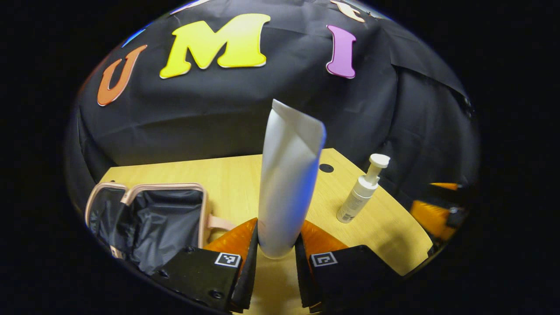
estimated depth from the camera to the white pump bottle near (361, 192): 0.207 m
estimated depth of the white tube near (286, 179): 0.075 m
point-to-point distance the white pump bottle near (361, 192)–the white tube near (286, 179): 0.198 m
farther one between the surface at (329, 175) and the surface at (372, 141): the surface at (372, 141)
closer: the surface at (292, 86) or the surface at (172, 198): the surface at (172, 198)
